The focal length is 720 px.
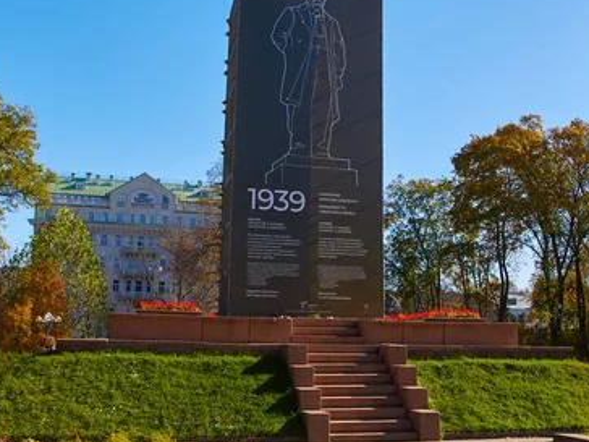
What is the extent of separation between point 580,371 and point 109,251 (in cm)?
6795

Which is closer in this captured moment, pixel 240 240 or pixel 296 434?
pixel 296 434

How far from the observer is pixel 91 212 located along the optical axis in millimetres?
80047

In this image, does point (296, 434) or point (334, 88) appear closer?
point (296, 434)

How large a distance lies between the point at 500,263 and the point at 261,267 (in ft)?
86.2

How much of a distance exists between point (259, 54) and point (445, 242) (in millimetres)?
30269

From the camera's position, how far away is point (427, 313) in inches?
706

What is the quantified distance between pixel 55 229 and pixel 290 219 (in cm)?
3155

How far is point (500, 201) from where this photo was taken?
115ft

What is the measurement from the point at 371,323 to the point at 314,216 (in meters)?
3.53

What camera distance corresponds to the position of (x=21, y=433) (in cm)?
1150

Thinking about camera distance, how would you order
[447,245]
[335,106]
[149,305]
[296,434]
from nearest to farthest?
[296,434] → [149,305] → [335,106] → [447,245]

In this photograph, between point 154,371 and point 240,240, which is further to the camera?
point 240,240

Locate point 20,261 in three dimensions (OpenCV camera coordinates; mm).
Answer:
(-17759, 2623, 47530)

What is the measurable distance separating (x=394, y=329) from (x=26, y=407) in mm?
7852

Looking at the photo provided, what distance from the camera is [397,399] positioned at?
551 inches

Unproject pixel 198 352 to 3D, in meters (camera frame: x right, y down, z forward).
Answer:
(-1.98, 2.70, 14.96)

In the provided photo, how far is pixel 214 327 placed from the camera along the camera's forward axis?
15588 millimetres

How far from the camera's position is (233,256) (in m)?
18.2

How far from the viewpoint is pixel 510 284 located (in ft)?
143

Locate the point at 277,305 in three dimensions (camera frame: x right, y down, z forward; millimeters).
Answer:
(-423, 2119, 18241)

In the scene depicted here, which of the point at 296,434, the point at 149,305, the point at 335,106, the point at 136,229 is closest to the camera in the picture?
the point at 296,434

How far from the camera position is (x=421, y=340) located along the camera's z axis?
1642 centimetres
